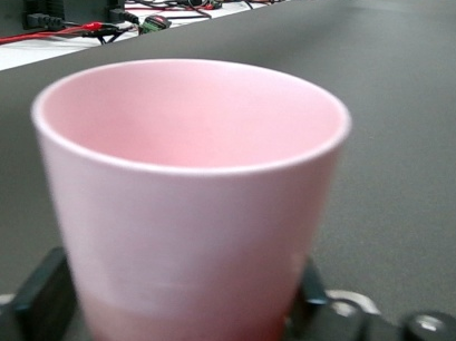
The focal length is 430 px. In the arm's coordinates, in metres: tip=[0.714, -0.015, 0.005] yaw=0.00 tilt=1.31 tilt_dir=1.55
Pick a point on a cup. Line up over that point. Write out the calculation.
Cup: at (190, 191)
Going straight down, the gripper lands at: (181, 280)
Offset right in the picture ≈ 0.004 m
Offset up in the picture ≈ -0.054 m, ignoring height (the point only appears above the landing spot because of the viewpoint)
Picture right, in the arm's axes = (cos(yaw), sin(yaw)) = (cos(0.00), sin(0.00)) = (1.000, 0.000)
Picture up, in the arm's axes = (-sin(yaw), cos(yaw)) = (0.000, 1.000)
Move = offset right × picture right + offset up × picture up = 0.004 × (1.000, 0.000) + (-0.054) × (0.000, 1.000) = (0.004, -0.054) m
New position = tip + move = (0.714, -0.015) + (0.004, -0.054) = (0.718, -0.069) m
Length of the move = √(0.004² + (-0.054)²) = 0.054 m
Lined up before moving (within 0.02 m)? 0.054 ≥ 0.02, so no
